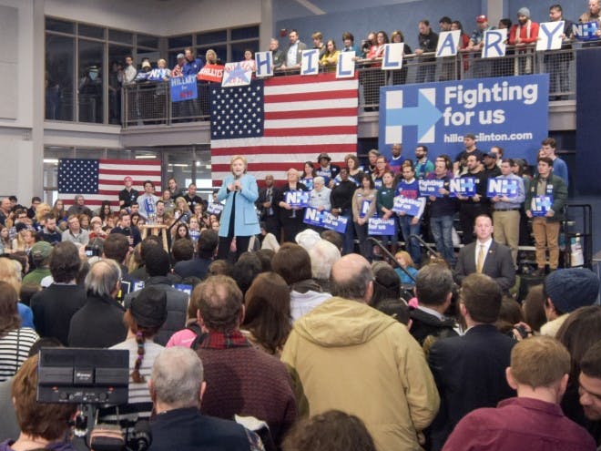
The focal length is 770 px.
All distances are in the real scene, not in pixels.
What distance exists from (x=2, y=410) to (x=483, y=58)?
1193 cm

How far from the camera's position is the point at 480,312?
3.27m

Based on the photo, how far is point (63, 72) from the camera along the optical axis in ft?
66.3

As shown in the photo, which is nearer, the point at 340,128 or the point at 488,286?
the point at 488,286

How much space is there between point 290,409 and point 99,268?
1.67m

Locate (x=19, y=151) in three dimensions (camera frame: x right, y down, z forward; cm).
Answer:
(-697, -183, 1891)

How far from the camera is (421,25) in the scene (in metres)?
14.6

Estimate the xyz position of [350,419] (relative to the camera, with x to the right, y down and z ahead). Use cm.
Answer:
(14, 53, 212)

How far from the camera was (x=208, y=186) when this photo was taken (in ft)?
67.1

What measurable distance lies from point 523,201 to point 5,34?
13.3m

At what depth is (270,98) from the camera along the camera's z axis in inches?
640

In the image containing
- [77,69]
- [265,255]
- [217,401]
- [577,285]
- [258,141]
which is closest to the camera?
[217,401]

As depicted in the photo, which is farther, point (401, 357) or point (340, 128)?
point (340, 128)

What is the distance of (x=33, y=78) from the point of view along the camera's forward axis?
62.6ft

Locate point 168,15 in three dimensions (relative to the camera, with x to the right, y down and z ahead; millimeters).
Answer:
(-3852, -6115, 22211)

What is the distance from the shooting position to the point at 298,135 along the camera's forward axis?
15.9 m

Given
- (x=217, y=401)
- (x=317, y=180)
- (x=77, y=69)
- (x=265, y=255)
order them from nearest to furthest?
1. (x=217, y=401)
2. (x=265, y=255)
3. (x=317, y=180)
4. (x=77, y=69)

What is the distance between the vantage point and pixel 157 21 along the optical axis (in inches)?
869

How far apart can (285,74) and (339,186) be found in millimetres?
4204

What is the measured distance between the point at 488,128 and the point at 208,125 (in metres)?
7.27

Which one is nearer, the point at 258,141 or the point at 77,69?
the point at 258,141

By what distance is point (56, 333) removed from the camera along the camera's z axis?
4829mm

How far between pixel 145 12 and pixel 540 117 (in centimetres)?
1302
